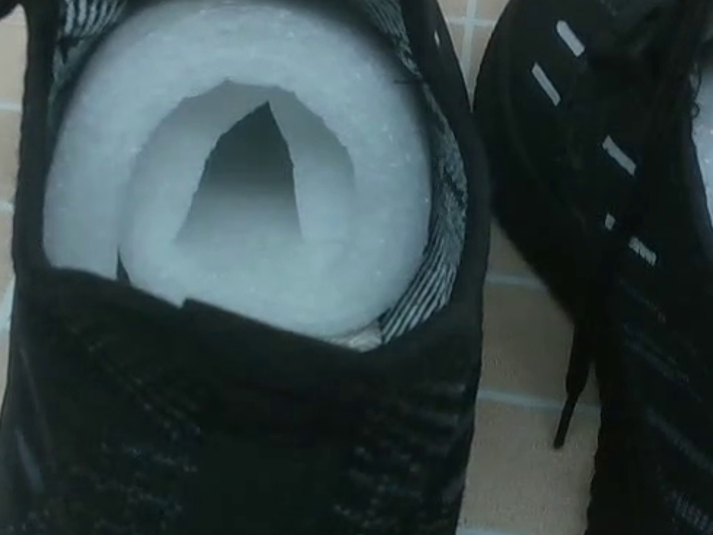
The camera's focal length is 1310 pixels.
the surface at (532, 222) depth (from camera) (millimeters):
312
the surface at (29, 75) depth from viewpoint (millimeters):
219
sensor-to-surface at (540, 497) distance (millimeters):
272
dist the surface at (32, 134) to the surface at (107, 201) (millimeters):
27
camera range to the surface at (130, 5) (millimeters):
229
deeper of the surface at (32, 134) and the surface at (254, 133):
surface at (254, 133)
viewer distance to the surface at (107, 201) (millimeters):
235
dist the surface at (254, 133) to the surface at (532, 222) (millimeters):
87
